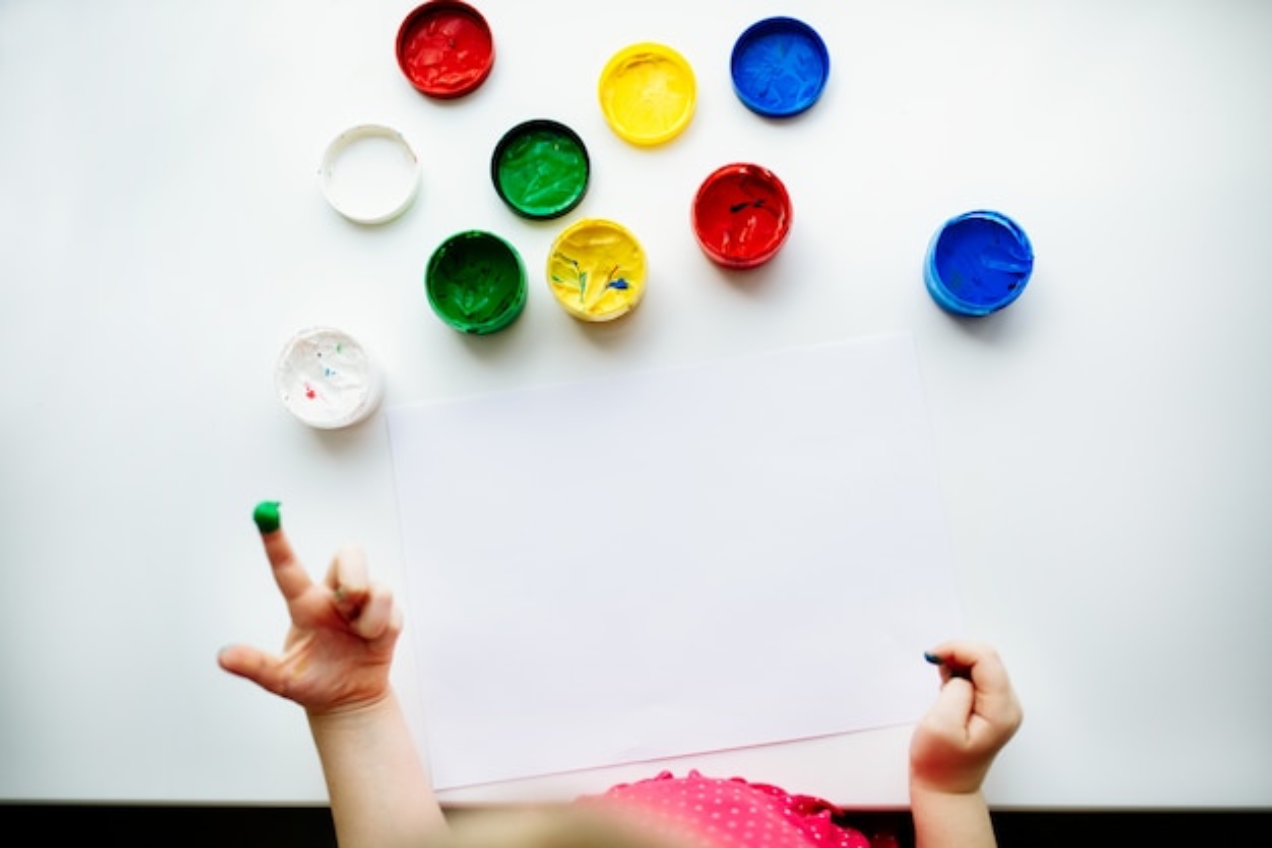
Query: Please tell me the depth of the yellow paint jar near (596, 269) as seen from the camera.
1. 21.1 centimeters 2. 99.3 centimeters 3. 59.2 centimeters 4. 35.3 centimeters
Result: 3.
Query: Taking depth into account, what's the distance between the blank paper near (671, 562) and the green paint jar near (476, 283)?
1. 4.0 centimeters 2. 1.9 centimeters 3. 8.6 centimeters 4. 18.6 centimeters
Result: 4.
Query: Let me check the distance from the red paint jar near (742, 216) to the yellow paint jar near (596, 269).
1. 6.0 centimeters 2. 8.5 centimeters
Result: 2.
